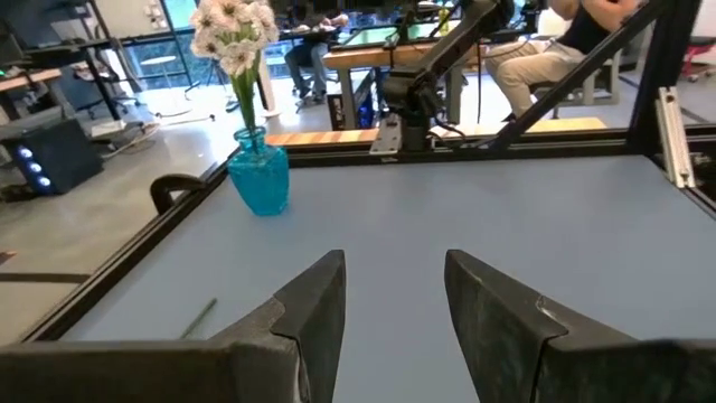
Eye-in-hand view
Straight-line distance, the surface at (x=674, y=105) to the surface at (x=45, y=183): 381 cm.
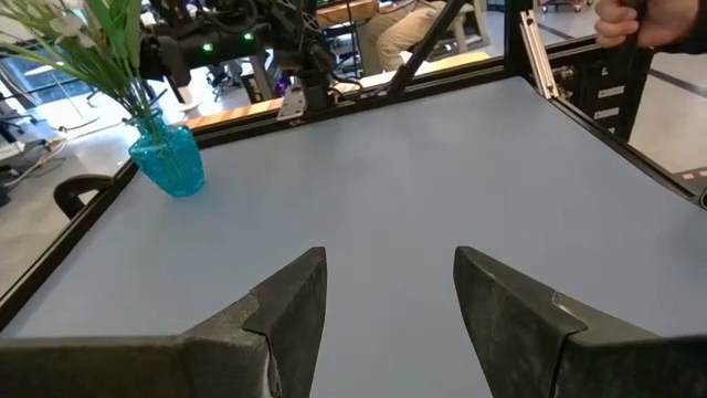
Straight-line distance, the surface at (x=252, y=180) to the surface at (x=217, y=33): 21 cm.
